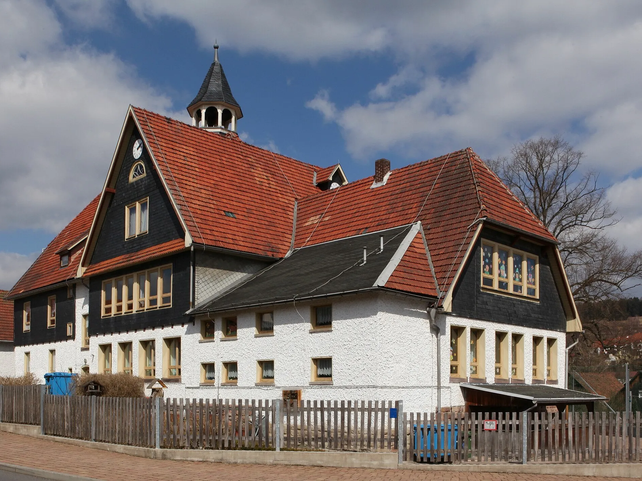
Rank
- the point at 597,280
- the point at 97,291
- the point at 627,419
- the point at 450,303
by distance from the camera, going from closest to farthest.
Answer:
the point at 627,419 → the point at 450,303 → the point at 97,291 → the point at 597,280

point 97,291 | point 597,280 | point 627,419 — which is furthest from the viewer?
point 597,280

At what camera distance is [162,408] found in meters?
17.3

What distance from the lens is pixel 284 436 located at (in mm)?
16541

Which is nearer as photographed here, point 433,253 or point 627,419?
point 627,419

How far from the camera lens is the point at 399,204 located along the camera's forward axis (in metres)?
24.8

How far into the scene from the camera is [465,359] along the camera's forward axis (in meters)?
20.9

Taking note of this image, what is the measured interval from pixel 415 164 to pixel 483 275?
6.01 m

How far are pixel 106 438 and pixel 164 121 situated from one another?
13923mm

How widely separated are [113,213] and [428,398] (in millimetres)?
15854

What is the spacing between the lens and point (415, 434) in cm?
1577

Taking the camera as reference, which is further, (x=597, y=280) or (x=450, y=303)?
(x=597, y=280)

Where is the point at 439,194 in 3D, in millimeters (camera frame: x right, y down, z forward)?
(3820, -1497, 23560)

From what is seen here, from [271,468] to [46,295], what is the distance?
2315 cm

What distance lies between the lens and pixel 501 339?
2281cm

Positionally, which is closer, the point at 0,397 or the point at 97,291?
the point at 0,397

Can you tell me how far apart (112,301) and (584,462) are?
1904 cm

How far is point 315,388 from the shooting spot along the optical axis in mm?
19874

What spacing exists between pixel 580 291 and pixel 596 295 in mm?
842

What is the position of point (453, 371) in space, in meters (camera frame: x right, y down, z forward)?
(3.79, 3.75, 20.73)

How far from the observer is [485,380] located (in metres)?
21.5

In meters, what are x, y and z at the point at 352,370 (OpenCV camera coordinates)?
(0.82, 3.39, 18.98)

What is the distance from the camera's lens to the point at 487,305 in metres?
21.9
